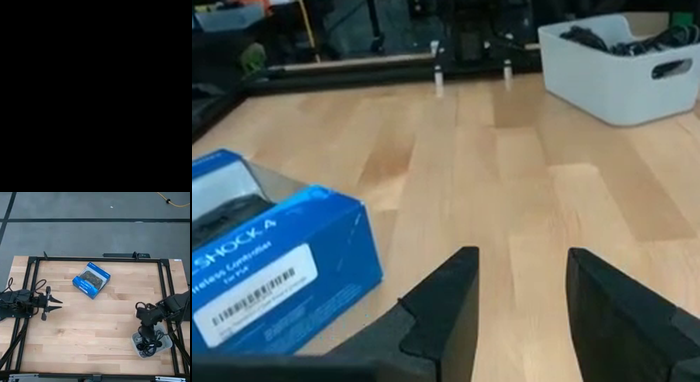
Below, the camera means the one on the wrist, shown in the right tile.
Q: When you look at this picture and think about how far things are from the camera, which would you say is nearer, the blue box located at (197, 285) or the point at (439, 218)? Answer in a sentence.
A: In the comparison between the blue box located at (197, 285) and the point at (439, 218), the closer to the camera is the blue box located at (197, 285).
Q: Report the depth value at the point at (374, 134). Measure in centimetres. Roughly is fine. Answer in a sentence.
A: The distance between the lens and the point at (374, 134) is 57 centimetres.
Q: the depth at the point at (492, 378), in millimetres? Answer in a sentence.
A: In camera coordinates, the point at (492, 378) has a depth of 251 millimetres.
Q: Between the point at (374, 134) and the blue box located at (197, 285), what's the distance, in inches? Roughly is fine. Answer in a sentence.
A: From the point at (374, 134) to the blue box located at (197, 285) it is 14 inches.
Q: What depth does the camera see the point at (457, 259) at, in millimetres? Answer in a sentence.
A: The point at (457, 259) lies at roughly 96 millimetres from the camera.
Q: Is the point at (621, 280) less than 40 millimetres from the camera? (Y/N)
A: N
